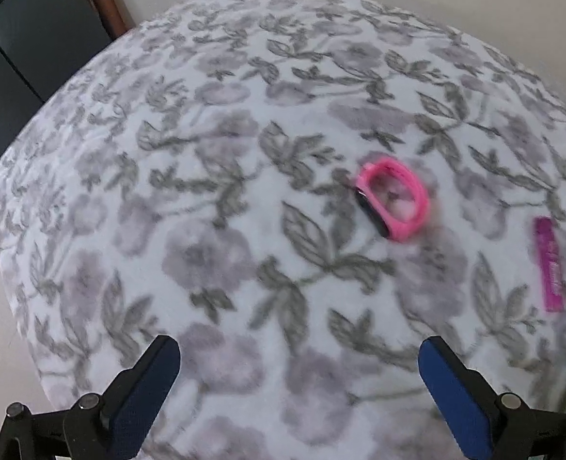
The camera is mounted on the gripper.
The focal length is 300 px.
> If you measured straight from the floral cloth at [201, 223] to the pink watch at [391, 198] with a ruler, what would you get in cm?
15.1
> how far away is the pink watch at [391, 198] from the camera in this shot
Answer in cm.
21.8
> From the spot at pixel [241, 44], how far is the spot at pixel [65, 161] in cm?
28.5
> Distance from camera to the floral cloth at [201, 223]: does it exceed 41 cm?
nope
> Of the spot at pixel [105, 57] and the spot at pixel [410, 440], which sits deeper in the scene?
spot at pixel [105, 57]
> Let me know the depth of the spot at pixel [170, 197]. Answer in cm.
25.1
